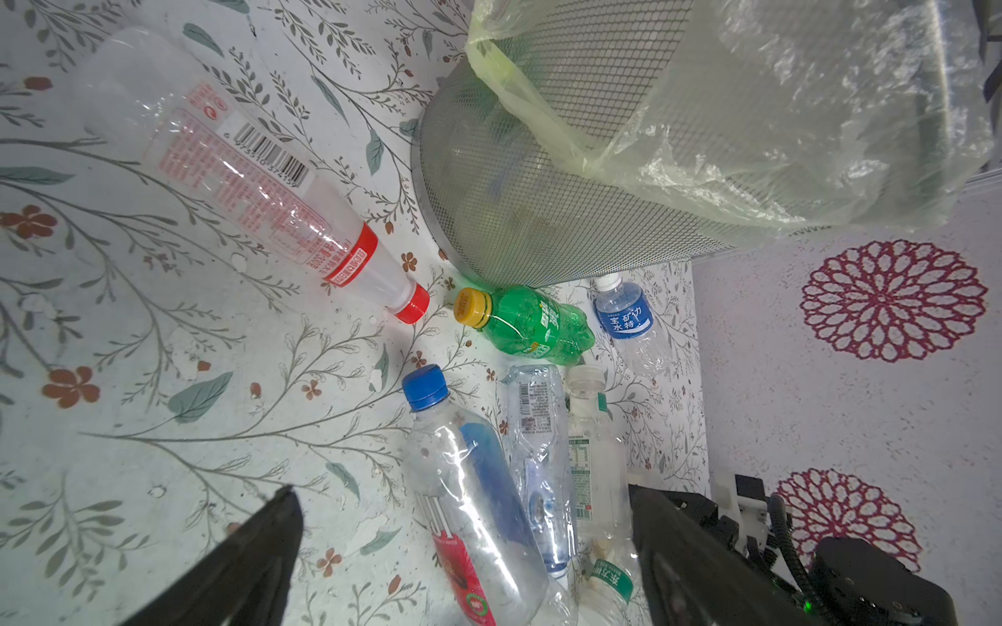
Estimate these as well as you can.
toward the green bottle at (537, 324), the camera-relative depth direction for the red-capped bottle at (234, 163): farther
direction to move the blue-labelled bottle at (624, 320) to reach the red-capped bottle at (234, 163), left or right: left
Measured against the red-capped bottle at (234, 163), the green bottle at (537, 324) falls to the right in the image.
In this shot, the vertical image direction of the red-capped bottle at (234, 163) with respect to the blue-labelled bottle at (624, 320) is up.
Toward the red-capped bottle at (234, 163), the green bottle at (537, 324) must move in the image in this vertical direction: up.
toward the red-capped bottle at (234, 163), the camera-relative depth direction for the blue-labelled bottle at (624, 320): closer
